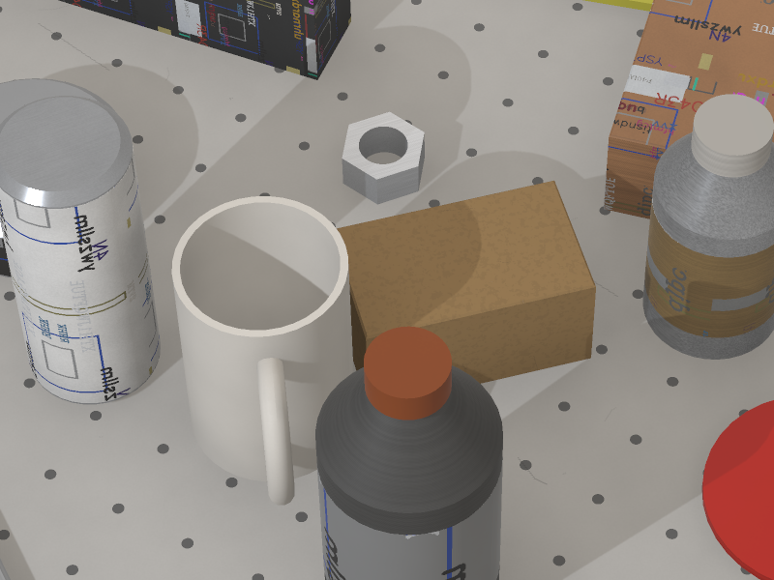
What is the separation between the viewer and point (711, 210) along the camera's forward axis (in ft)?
3.49

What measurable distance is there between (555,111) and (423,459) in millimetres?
284

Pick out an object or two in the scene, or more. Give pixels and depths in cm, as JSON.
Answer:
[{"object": "nut", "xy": [381, 140], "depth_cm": 119.2}]

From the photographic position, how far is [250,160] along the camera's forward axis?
1196mm

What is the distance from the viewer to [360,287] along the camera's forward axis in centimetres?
109.4

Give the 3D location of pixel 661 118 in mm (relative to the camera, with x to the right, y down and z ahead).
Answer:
(111, -70, 1143)

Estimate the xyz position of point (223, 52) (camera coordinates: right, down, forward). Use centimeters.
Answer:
(-7.1, -10.4, 123.3)

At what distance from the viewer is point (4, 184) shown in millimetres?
1022

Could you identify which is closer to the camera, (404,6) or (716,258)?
(716,258)

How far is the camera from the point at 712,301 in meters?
1.10

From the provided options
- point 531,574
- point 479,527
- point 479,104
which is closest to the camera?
point 479,527

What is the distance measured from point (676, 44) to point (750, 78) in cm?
3.5

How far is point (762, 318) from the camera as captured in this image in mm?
1119

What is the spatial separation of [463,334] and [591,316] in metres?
0.05

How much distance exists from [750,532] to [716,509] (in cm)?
1.6

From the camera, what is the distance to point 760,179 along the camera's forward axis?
41.84 inches

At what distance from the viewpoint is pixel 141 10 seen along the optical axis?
1.23 m

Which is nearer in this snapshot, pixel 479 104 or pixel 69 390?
pixel 69 390
